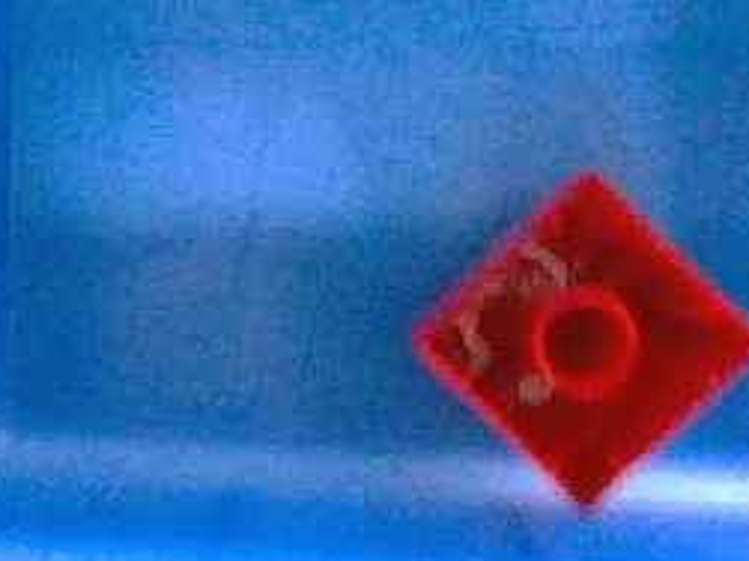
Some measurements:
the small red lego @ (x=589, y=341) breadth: 3 cm.
